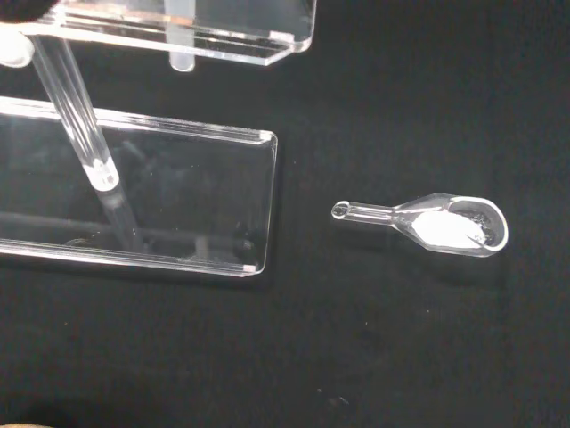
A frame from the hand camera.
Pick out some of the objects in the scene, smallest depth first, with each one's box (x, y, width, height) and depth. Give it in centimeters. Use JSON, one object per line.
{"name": "glass weighing funnel", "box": [0, 0, 314, 276], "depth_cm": 32.7}
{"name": "white powder", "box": [411, 210, 73, 38], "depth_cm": 33.6}
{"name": "glass weighing funnel", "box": [331, 193, 178, 64], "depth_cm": 33.8}

